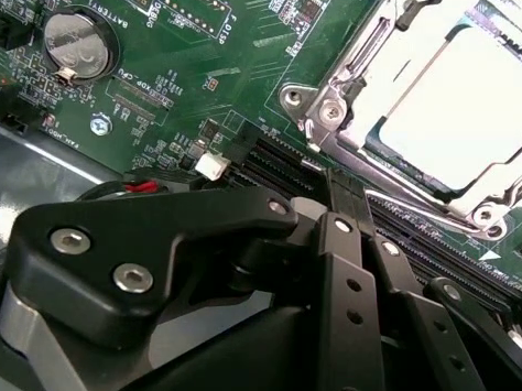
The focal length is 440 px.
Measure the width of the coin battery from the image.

Around 0.9 inches

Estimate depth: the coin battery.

Around 5.3 inches

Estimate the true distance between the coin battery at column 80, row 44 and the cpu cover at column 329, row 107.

Around 3.2 inches

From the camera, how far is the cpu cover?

Around 5.6 inches

